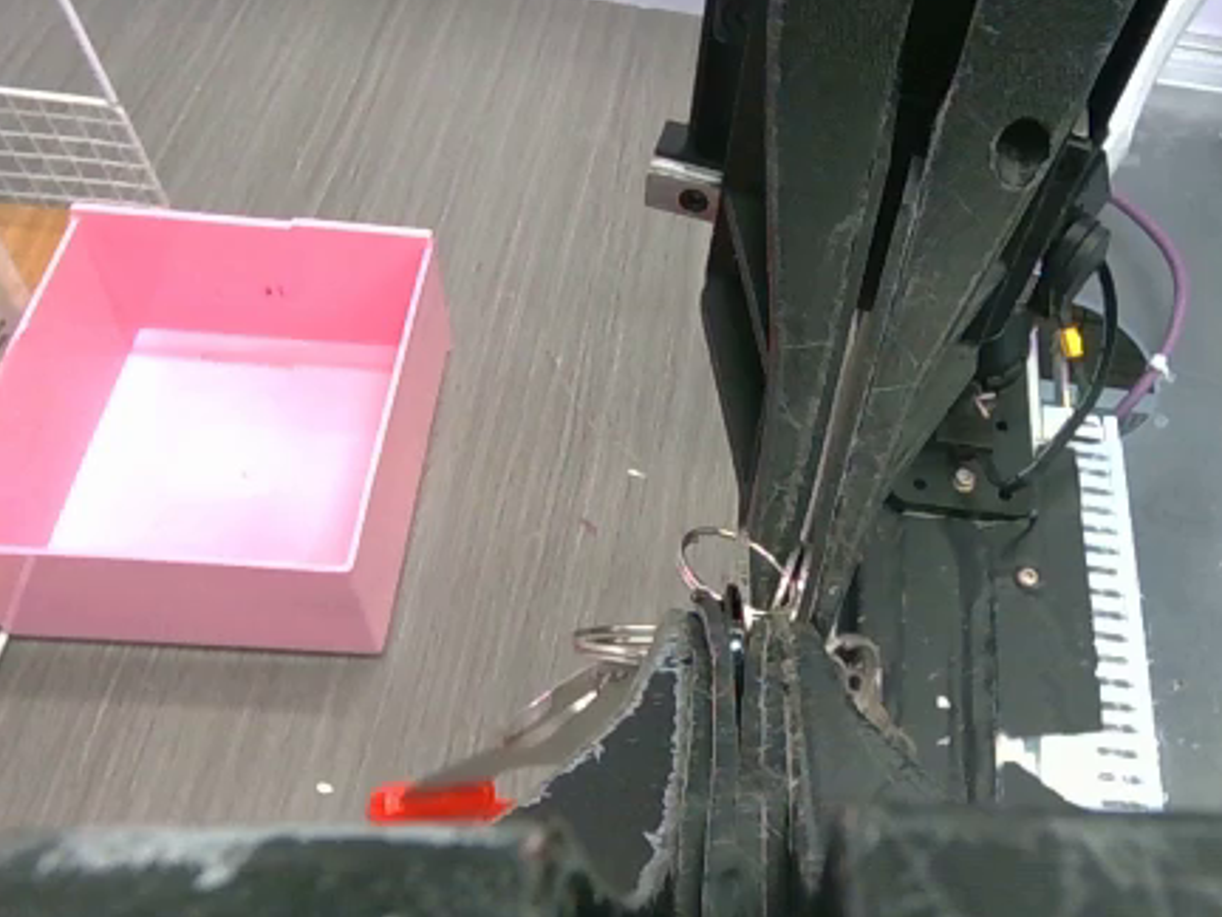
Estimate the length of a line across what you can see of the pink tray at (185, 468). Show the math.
Real span ≈ 17.9 cm
Opposite edges: (166, 641), (197, 215)
Span in the image = √((197 − 166)² + (641 − 215)²) = 427 px
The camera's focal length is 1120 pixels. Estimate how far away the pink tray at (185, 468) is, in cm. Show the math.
Distance from the camera = focal length × real span ÷ span in the image = 1120 × 17.9 ÷ 427 = 47.0 cm
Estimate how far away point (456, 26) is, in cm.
67.1
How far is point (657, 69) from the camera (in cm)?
67.1
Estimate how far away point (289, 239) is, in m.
0.471
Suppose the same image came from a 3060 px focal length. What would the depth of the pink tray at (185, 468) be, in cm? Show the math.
Distance from the camera = focal length × real span ÷ span in the image = 3060 × 17.9 ÷ 427 = 128.3 cm
